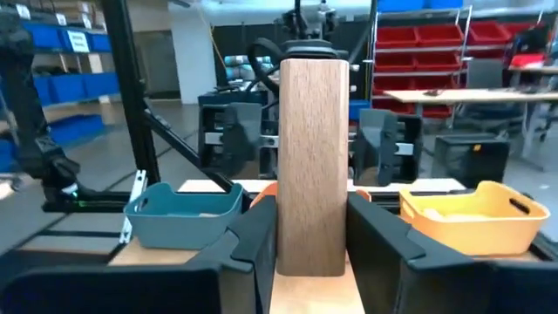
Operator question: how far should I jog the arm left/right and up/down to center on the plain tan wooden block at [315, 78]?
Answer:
right 0.1 cm, then up 4.7 cm
